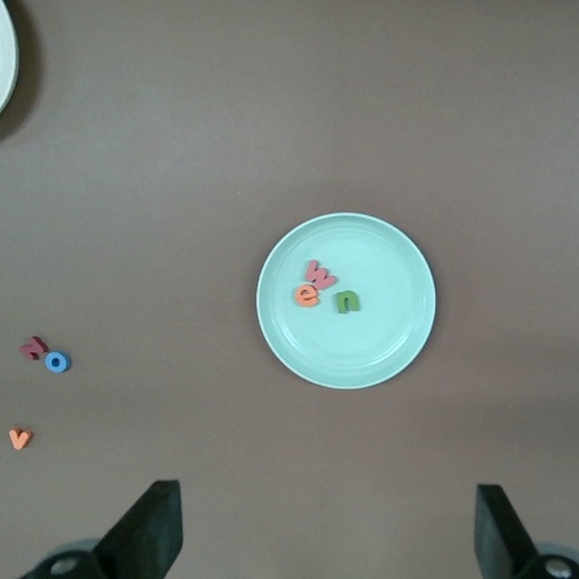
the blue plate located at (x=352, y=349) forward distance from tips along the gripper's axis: 42.2 cm
